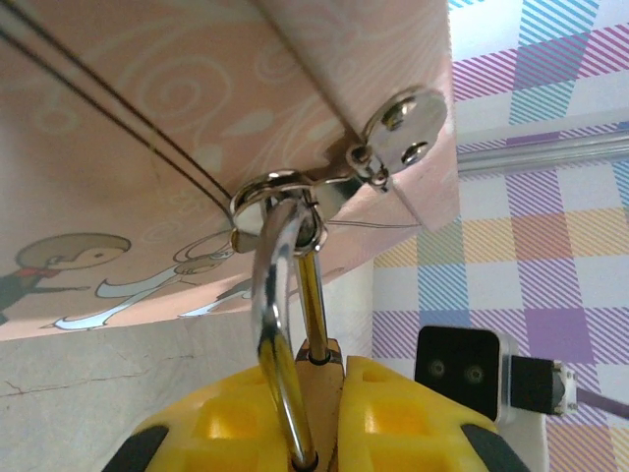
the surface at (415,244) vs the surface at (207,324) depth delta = 531 millimetres
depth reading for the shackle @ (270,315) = 55 millimetres
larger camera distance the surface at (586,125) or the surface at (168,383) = The surface at (586,125)
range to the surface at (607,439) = 556 millimetres
